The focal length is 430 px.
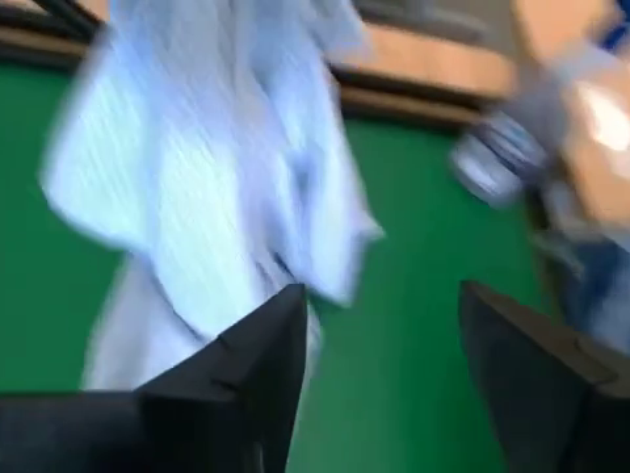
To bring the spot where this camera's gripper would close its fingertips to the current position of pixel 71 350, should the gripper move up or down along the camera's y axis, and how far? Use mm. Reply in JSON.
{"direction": "down", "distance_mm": 79}

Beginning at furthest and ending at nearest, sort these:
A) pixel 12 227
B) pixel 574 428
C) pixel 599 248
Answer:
1. pixel 12 227
2. pixel 599 248
3. pixel 574 428

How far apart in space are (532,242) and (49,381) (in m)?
0.54

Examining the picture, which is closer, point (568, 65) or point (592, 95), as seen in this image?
point (568, 65)

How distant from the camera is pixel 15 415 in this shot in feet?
0.12

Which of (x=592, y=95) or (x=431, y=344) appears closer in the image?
(x=431, y=344)

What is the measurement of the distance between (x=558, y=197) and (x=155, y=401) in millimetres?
631

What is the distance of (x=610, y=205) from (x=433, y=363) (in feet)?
1.13

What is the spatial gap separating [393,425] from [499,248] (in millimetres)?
255

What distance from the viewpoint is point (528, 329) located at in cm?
7.6

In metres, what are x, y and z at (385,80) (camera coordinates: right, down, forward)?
(0.095, -0.209, 0.566)

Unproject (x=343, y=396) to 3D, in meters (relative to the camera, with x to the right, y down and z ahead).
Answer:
(0.028, 0.153, 0.405)

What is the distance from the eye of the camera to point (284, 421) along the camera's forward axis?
88mm

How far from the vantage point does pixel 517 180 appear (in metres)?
0.48

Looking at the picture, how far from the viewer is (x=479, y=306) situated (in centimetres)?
9.0

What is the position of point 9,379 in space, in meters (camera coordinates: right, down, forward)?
(-0.248, 0.116, 0.359)

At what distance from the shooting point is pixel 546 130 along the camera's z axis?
42.5 centimetres

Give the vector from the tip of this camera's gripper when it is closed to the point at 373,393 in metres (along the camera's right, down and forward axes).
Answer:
(0.040, 0.135, 0.304)

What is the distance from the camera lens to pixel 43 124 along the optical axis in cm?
46.9

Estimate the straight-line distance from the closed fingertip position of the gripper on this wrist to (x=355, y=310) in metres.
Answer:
0.34

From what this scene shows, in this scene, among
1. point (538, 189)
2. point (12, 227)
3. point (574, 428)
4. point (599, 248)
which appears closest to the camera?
point (574, 428)

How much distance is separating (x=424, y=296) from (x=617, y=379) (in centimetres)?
42.0

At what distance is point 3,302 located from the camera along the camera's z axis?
383mm

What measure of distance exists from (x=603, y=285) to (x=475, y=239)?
212 millimetres

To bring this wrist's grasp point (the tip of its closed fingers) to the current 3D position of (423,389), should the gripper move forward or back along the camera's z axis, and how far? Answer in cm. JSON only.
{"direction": "forward", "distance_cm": 31.4}

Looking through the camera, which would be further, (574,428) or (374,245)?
(374,245)

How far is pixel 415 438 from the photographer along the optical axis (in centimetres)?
40.1
